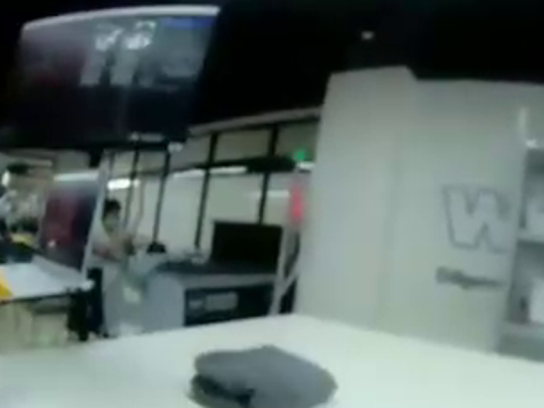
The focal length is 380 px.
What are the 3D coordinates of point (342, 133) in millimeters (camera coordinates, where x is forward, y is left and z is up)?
(3900, -706, 752)

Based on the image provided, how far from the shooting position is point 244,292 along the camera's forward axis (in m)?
3.154

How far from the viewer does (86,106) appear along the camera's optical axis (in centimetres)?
83.5

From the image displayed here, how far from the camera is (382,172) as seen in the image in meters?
3.594

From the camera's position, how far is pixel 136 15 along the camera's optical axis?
836 millimetres

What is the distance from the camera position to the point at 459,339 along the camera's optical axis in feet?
9.692

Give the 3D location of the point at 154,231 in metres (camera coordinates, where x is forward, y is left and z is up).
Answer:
(5.664, 1.816, -0.347)

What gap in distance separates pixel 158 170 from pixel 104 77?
204.37 inches

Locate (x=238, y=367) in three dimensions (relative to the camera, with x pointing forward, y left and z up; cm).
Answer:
(55.3, 6.0, -24.9)

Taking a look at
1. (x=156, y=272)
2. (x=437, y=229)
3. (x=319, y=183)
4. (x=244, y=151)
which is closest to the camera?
(x=156, y=272)

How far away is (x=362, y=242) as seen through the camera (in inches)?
140.92

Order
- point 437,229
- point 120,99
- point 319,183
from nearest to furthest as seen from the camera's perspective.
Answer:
1. point 120,99
2. point 437,229
3. point 319,183

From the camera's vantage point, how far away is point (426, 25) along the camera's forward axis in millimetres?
3085

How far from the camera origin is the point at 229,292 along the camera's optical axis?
2994 millimetres

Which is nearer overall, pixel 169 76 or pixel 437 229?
pixel 169 76

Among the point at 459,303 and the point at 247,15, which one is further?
the point at 247,15

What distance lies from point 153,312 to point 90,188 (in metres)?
2.063

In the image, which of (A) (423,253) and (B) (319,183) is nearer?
(A) (423,253)

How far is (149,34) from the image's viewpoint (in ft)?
2.746

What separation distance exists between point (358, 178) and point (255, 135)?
5.703 ft

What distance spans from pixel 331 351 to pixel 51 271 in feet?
2.497

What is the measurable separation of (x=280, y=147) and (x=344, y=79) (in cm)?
115.0

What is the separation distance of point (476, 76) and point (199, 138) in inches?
147.49
